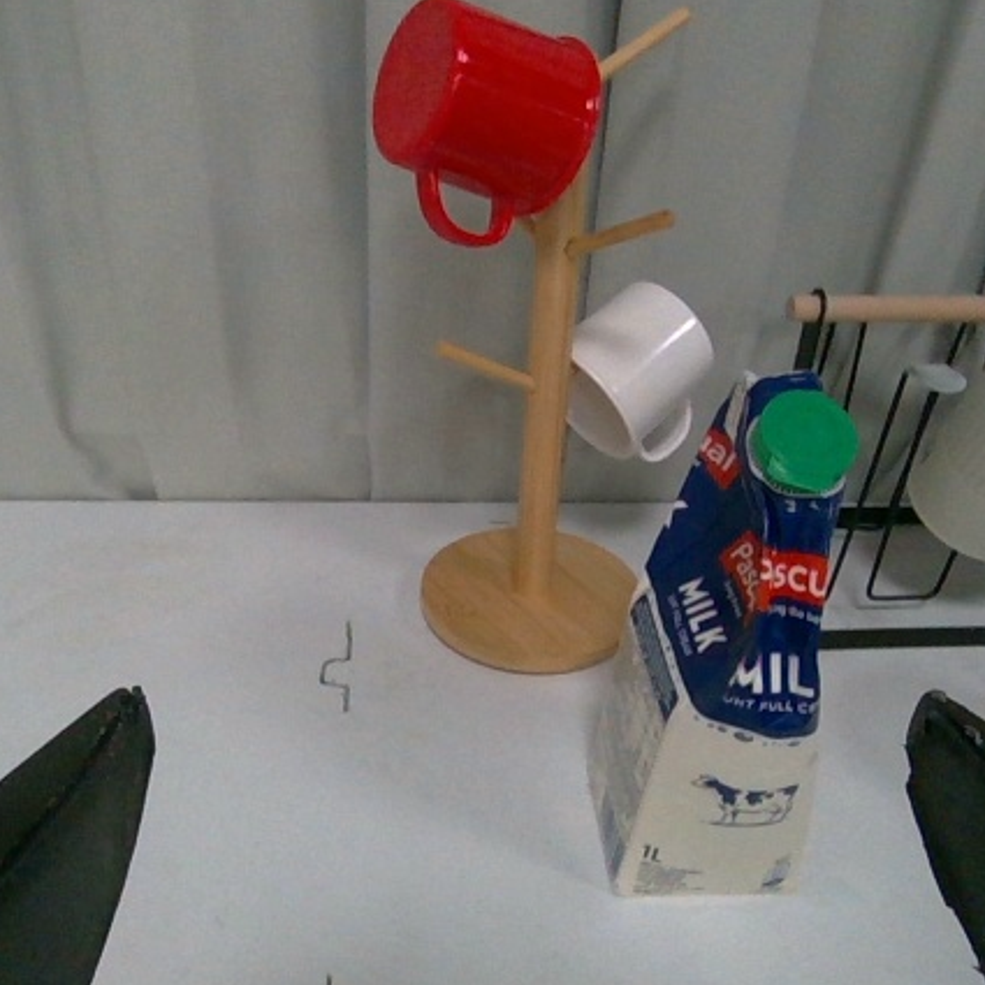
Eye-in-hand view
> Does a 4 centimeters opening suffice to grasp the green cap across its width?
Yes
> For the wooden mug tree and the green cap, whose distance to the camera is larger?
wooden mug tree
> What depth does the camera see the cup located at (643, 351) at? (Unit: cm) No need to be exact. Just the number.
45
